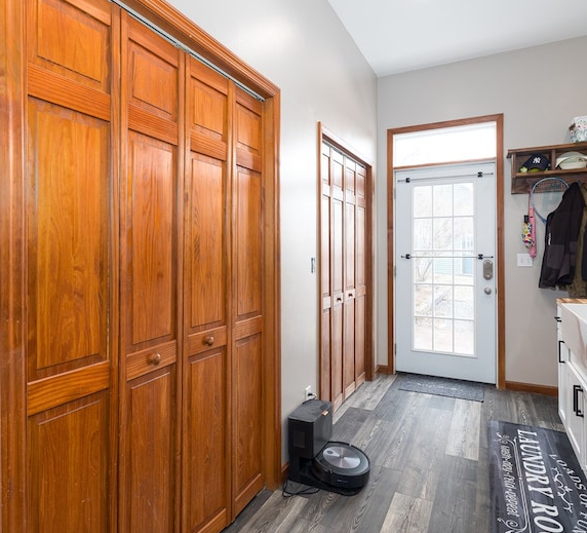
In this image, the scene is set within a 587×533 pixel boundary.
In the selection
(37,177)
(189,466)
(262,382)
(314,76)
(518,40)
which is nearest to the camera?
(37,177)

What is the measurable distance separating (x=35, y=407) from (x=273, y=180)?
1.42 meters

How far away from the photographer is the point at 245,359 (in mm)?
1989

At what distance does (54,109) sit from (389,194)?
130 inches

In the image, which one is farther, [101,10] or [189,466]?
[189,466]

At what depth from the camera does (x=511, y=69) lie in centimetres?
346

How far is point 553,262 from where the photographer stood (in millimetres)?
3202

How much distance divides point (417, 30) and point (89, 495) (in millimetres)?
3641

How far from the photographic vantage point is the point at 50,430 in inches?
44.5

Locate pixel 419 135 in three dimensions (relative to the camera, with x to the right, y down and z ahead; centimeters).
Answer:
(127, -133, 391)

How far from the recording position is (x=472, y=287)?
372 centimetres

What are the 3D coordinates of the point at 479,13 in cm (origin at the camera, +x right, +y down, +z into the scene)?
(143, -194, 292)

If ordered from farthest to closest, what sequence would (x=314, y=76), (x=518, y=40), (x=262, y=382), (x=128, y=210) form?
(x=518, y=40), (x=314, y=76), (x=262, y=382), (x=128, y=210)

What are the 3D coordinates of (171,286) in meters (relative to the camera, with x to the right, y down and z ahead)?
(-0.47, 0.07, 1.53)

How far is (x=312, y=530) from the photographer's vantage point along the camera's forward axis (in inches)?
72.0

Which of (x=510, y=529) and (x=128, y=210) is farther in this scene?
(x=510, y=529)

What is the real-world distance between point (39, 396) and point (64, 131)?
0.73 m

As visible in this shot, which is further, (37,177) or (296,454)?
(296,454)

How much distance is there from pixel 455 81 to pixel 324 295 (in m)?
2.51

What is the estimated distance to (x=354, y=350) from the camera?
3551 mm

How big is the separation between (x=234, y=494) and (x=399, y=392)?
2.05 meters

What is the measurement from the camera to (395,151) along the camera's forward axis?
4.05 metres

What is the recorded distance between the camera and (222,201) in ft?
5.86
